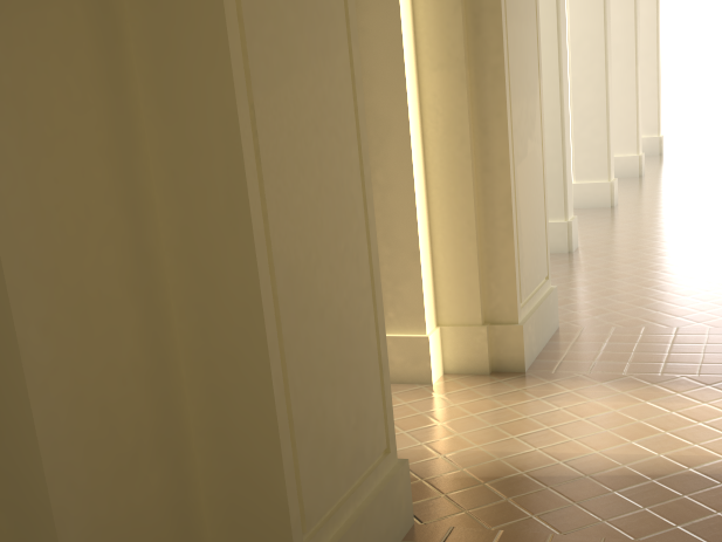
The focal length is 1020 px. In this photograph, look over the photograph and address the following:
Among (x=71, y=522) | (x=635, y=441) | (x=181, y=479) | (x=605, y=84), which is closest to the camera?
(x=71, y=522)

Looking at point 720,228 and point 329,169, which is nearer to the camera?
point 329,169

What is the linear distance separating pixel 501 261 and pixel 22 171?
5502 millimetres

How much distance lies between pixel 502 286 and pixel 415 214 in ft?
3.27

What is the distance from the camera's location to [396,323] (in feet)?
28.8

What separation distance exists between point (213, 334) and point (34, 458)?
3.41ft

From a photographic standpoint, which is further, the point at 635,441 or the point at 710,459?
the point at 635,441

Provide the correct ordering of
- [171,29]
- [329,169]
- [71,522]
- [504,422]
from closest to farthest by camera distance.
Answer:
[71,522] < [171,29] < [329,169] < [504,422]

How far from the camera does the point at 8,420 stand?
3.81 meters

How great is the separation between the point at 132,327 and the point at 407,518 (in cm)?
238

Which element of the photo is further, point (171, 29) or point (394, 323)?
point (394, 323)

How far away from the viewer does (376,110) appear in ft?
27.6

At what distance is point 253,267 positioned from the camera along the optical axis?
443 centimetres

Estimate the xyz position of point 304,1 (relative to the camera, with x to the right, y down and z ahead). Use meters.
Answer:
(-0.26, -1.24, 4.91)

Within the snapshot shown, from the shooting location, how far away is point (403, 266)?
863 cm

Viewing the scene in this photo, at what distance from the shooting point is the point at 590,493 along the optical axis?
624 centimetres

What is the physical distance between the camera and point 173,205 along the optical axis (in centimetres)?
451

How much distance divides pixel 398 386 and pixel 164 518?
4398 mm

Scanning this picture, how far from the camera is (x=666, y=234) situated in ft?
47.2

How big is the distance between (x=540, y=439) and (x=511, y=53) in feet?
10.8

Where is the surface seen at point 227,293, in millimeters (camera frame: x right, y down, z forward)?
(-579, 101, 4509)

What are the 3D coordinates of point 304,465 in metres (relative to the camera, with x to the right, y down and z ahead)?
(-0.27, 0.92, 4.81)

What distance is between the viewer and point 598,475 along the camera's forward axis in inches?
256
